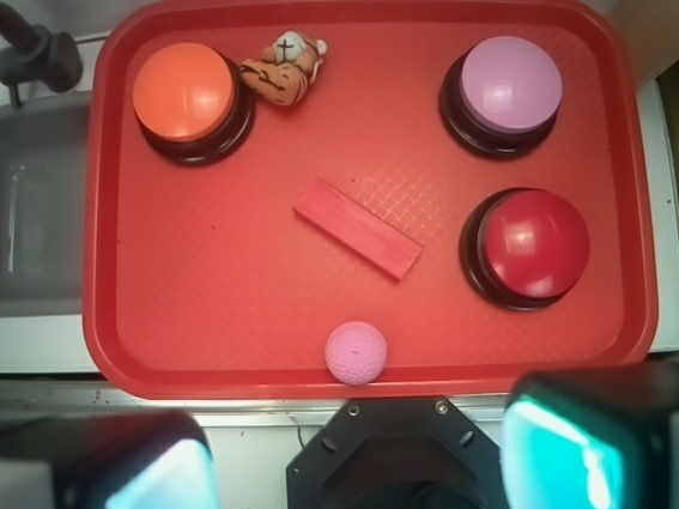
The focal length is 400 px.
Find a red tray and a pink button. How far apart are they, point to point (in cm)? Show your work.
Red tray: at (217, 294), depth ~ 28.2 cm
Pink button: at (509, 77), depth ~ 26.2 cm
Offset in the image plane ~ 25.3 cm
Depth offset = 28.2 - 26.2 = 2.0 cm
Total distance = sqrt(offset in the image plane**2 + depth offset**2) = sqrt(25.3**2 + 2.0**2) = 25.4 cm
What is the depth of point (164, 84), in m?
0.254
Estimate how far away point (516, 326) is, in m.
0.286
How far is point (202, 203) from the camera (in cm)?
28.6
